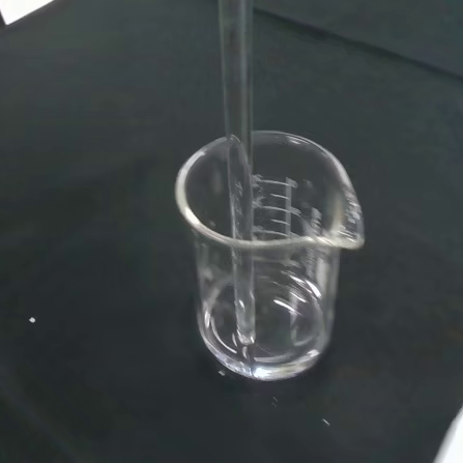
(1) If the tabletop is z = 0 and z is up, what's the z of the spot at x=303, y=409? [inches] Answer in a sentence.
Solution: The spot at x=303, y=409 is 0.0 inches above the tabletop.
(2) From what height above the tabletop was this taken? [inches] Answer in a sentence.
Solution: The lens's height over the tabletop is 10.8 inches.
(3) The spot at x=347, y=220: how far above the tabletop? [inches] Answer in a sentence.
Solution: Relative to the tabletop, the height of the spot at x=347, y=220 is 3.6 inches.
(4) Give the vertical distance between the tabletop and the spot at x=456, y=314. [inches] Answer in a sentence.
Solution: Measured up from the tabletop, the spot at x=456, y=314 is at 0.0 inches.
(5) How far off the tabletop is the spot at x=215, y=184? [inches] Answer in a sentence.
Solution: The spot at x=215, y=184 is 3.2 inches above the tabletop.
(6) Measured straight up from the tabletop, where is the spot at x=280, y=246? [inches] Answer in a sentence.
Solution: The spot at x=280, y=246 is 3.8 inches above the tabletop.
